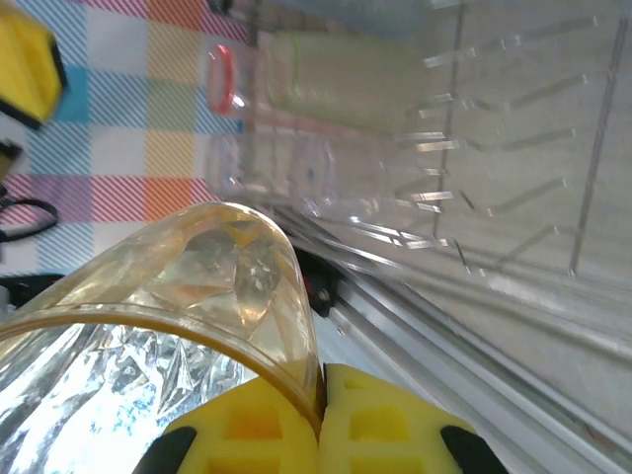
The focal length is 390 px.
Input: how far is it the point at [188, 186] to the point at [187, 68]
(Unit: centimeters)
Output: 21.5 cm.
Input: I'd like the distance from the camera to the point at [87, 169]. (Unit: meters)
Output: 0.659 m.
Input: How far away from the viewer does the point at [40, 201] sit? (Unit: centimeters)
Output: 63.8 cm.
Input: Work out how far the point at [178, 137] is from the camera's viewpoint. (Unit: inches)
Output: 28.4 in.
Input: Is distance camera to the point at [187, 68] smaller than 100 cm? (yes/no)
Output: Yes.
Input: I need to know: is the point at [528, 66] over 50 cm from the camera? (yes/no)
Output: No.
